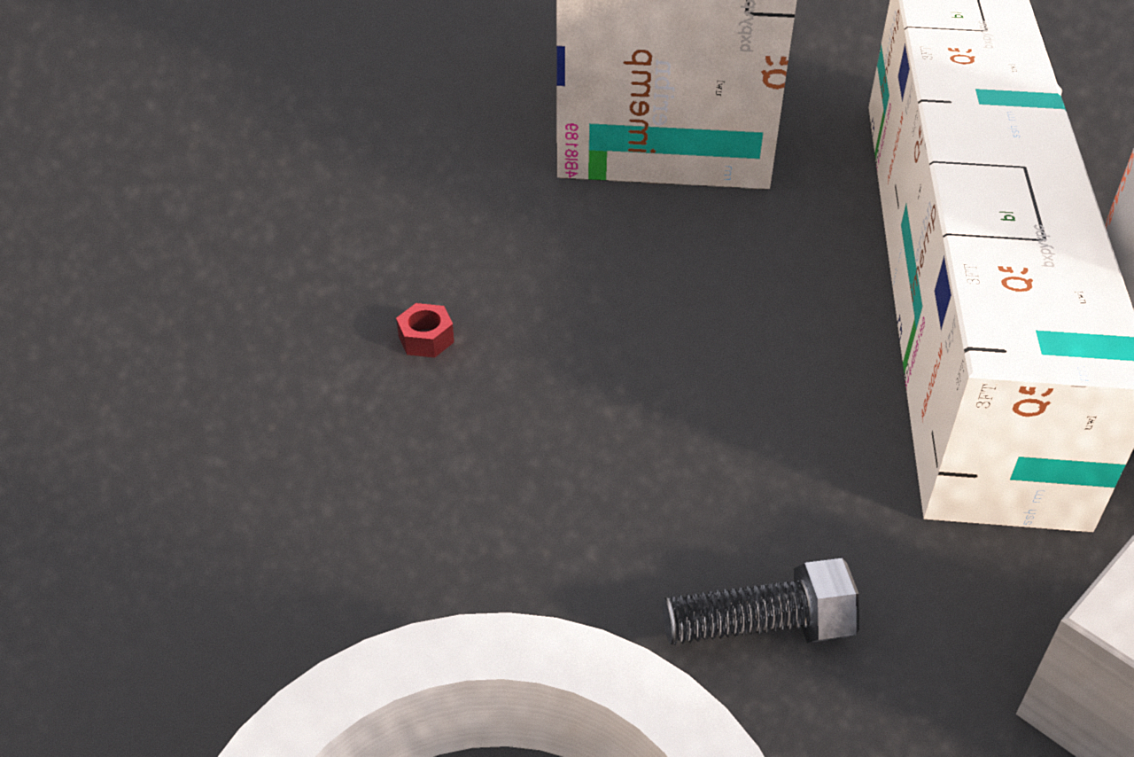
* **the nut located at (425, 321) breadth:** 0.5in
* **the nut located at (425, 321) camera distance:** 12.9in
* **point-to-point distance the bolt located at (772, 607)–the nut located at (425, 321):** 4.9in
